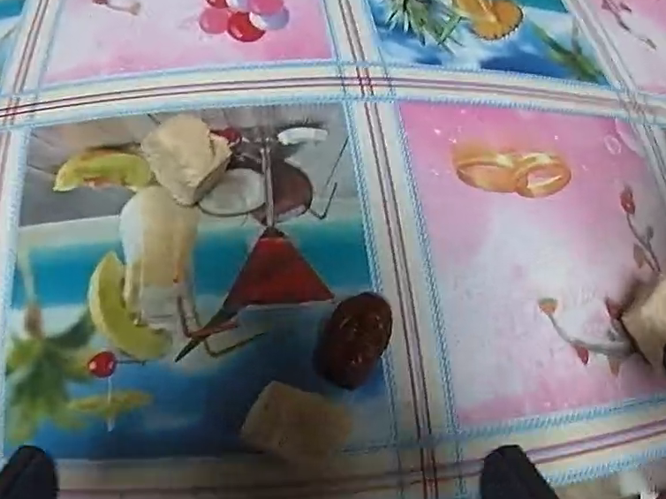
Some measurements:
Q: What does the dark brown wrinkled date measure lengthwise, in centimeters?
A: 3.0
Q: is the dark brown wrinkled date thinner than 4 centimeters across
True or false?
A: True
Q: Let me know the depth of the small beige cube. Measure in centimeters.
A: 15.4
